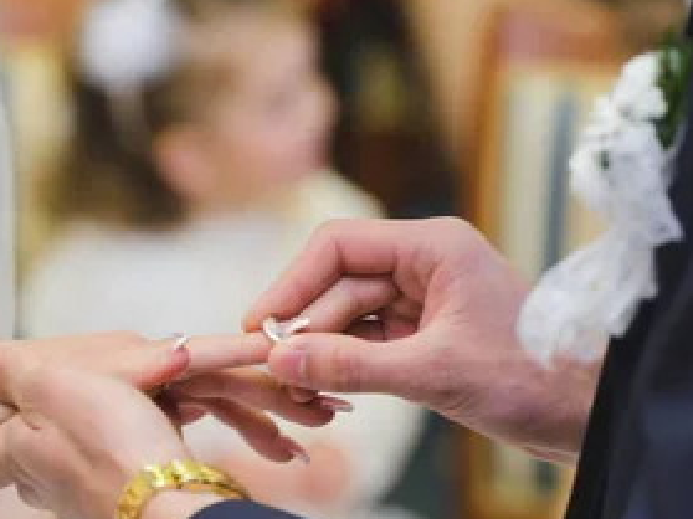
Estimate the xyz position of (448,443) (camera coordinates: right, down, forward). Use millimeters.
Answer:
(177, 320, 2971)

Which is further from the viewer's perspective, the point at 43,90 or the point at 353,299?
the point at 43,90

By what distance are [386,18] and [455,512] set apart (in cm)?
88

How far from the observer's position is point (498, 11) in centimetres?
283

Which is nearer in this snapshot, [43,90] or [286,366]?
[286,366]

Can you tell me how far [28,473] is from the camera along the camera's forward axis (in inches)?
42.9

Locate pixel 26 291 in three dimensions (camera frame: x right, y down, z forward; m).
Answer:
(-0.56, 0.06, 2.95)

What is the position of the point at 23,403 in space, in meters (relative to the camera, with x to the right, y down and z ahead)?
(-0.21, 0.10, 1.12)

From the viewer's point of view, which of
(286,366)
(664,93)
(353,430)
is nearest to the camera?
(664,93)

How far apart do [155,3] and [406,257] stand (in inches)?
67.7

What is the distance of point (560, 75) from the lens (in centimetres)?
264

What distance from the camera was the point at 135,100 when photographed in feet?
9.48

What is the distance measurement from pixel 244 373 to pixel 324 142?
1.81 meters

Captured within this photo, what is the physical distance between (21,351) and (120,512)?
0.22 m

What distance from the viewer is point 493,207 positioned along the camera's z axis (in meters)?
2.68

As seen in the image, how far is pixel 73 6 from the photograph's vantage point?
9.67 ft

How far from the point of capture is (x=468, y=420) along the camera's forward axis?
1261 mm

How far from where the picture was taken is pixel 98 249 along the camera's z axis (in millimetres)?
2919

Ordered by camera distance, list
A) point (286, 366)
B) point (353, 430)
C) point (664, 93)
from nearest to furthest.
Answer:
point (664, 93)
point (286, 366)
point (353, 430)

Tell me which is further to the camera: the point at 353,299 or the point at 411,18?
the point at 411,18

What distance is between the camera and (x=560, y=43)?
8.79 feet

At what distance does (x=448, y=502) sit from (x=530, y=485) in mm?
261

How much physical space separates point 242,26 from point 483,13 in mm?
418
